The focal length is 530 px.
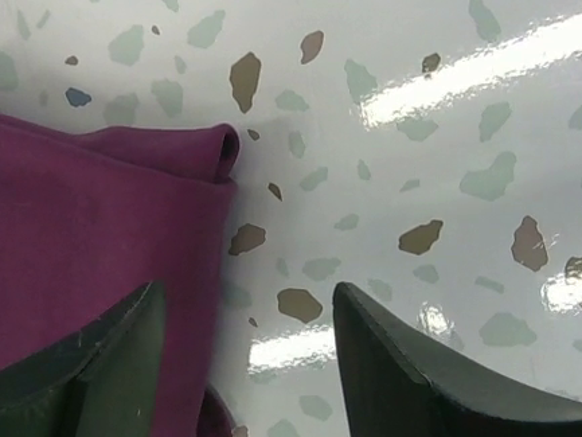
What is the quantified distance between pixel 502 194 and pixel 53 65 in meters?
0.219

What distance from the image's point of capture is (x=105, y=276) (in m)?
0.194

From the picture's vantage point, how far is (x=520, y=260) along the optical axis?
20.9 cm

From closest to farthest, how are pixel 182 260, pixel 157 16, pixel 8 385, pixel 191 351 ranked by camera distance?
pixel 8 385, pixel 182 260, pixel 191 351, pixel 157 16

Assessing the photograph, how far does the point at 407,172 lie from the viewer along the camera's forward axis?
0.217 metres

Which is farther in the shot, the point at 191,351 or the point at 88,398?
the point at 191,351

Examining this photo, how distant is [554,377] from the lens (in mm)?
212

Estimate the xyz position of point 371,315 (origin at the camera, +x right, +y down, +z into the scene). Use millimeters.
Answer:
(17, 21, 115)

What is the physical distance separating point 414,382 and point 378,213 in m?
0.148

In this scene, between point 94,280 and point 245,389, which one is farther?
point 245,389

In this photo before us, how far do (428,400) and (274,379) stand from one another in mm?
190

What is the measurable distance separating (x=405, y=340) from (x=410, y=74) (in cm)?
13.8

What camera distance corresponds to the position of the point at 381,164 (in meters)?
0.220

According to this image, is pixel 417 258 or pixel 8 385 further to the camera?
pixel 417 258

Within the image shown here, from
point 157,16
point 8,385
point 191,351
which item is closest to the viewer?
point 8,385

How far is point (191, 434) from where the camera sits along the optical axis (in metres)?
0.240

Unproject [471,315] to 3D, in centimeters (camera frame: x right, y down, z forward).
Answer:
(7.3, 3.9, 21.8)

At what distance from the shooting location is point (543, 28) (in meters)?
0.195

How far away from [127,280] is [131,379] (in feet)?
0.303

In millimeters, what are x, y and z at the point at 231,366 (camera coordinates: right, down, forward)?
(-29, 73, 257)

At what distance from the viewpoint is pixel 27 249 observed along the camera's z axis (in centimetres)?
20.4

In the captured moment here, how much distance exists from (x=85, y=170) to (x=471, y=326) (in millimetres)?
162

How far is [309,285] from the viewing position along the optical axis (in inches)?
9.36
